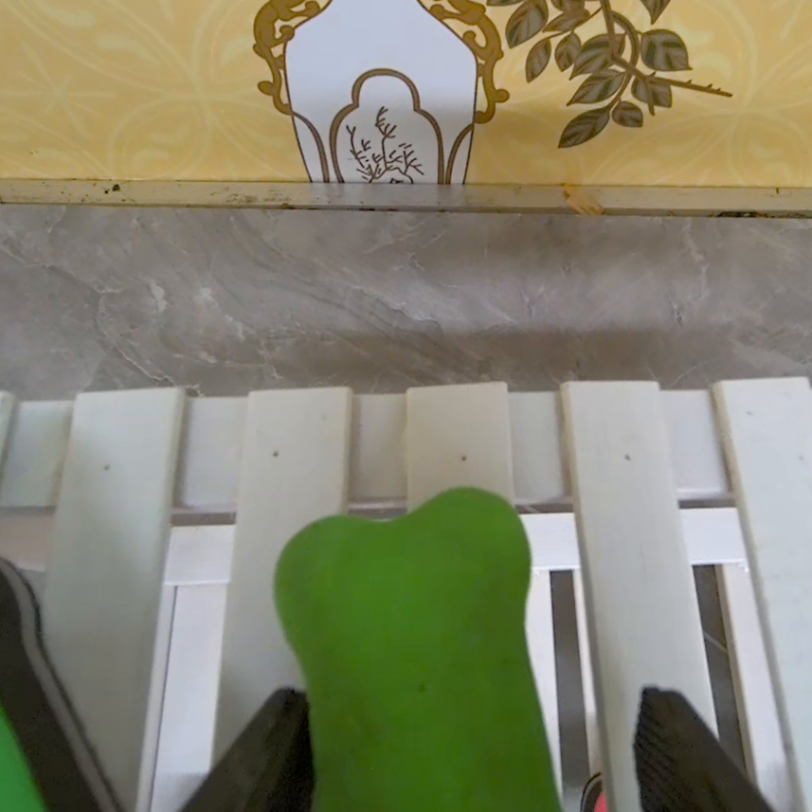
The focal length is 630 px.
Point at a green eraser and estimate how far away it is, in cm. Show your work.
Location: (401, 599)
Edge pixels: (314, 764), (541, 717)
Apparent span = √((541 - 314)² + (764 - 717)²) = 232 px
Actual span ≈ 3.1 cm
Distance = focal length · actual span / apparent span = 630 · 3.1 / 232 = 8.4 cm
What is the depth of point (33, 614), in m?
0.104
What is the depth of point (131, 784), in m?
0.099
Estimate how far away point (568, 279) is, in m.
0.463
